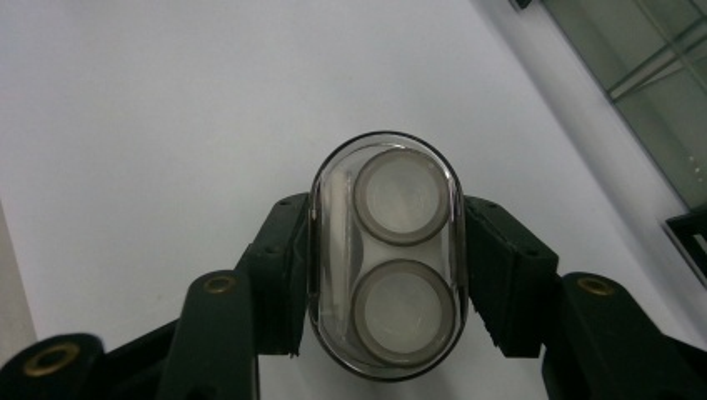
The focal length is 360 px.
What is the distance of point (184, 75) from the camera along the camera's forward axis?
0.140 metres

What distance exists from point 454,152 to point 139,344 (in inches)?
4.26

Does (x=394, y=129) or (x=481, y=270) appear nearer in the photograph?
(x=481, y=270)

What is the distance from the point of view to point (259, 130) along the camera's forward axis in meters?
0.134

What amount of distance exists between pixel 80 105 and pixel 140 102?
2.4 cm

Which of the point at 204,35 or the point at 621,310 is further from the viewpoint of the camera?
the point at 204,35

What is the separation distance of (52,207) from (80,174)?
15mm

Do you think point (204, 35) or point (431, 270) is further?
point (204, 35)

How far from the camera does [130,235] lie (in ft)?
0.416

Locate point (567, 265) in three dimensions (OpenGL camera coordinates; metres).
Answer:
(0.071, -0.022, -0.120)

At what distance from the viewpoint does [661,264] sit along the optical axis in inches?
4.68

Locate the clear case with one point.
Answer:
(384,254)

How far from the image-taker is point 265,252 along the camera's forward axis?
2.72 inches

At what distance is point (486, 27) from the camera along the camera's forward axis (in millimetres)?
141

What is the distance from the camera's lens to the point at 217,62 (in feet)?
0.462

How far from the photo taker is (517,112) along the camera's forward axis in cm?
13.2

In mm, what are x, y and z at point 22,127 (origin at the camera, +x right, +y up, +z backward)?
(-126, 28, -138)

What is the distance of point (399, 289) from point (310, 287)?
0.021 m
